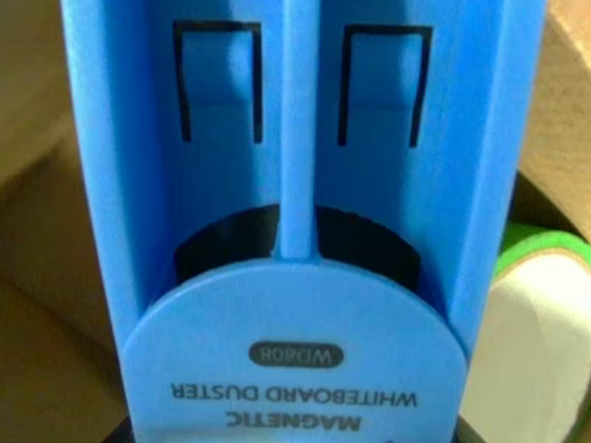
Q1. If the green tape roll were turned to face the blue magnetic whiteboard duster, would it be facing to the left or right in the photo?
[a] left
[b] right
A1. a

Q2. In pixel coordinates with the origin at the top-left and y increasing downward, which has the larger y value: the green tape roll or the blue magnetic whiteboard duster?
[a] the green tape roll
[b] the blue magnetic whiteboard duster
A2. a

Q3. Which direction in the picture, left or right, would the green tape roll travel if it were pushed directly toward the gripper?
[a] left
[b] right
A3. a

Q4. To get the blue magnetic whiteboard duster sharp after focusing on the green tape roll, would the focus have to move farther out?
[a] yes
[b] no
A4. b

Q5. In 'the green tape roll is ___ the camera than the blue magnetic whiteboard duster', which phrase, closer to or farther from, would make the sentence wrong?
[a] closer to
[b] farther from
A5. a

